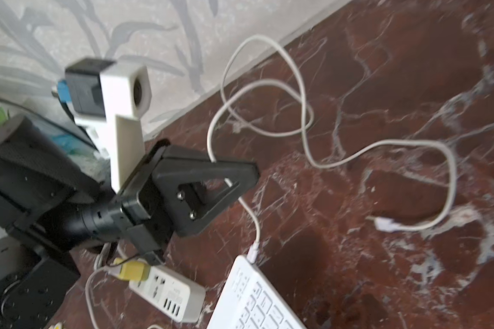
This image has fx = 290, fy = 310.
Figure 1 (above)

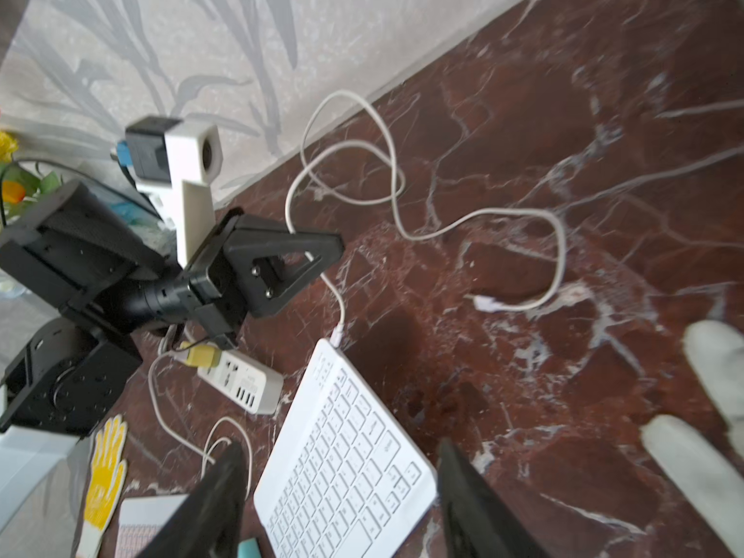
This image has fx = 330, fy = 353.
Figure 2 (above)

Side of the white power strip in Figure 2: left.
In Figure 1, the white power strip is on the left.
